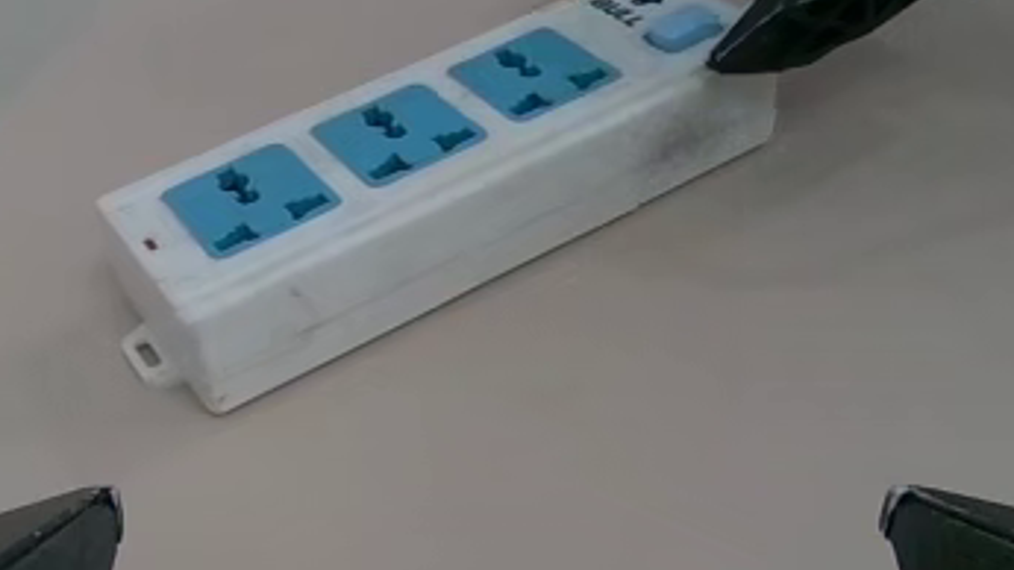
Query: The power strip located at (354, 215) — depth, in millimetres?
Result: The power strip located at (354, 215) sits about 267 millimetres away.
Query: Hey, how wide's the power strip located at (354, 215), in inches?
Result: Best guess: 2.4 inches.
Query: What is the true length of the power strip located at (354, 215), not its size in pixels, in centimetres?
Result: Somewhere around 15.3 centimetres.
